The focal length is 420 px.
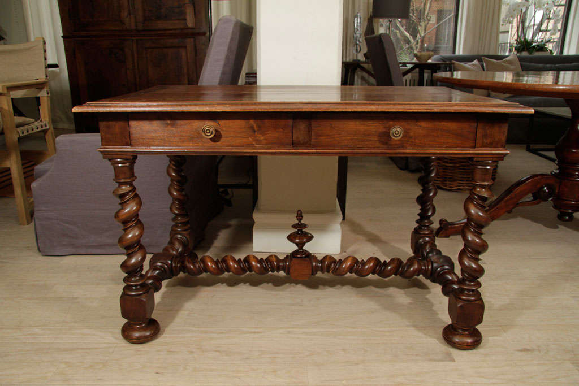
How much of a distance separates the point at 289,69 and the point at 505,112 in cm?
87

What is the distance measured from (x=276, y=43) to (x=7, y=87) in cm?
136

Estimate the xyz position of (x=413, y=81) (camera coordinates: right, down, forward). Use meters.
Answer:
(1.45, -1.31, 4.90)

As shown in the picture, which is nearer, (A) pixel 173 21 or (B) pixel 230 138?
(B) pixel 230 138

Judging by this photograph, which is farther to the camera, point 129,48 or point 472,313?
point 129,48

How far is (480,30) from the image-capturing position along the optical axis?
196 inches

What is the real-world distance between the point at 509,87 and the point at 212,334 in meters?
1.32

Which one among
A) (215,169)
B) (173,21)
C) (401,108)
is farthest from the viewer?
(173,21)

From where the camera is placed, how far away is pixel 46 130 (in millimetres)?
2443

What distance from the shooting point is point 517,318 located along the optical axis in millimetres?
1330

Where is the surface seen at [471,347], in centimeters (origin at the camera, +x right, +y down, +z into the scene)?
(51, 43, 118)

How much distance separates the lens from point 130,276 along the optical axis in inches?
46.9

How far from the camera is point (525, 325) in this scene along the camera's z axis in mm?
1292

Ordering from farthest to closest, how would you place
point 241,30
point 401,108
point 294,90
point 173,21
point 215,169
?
point 173,21 > point 215,169 > point 241,30 > point 294,90 > point 401,108

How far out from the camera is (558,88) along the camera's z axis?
4.42 ft

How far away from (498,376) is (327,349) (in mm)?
448

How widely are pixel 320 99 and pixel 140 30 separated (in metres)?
2.88

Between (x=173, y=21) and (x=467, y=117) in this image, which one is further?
(x=173, y=21)

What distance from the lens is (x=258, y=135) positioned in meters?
1.08

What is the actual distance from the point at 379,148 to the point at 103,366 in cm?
93

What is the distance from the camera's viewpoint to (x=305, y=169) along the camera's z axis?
174 centimetres

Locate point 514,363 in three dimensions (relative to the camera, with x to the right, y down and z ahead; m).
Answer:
(0.61, 0.46, 1.13)

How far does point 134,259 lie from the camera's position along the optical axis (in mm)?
1171
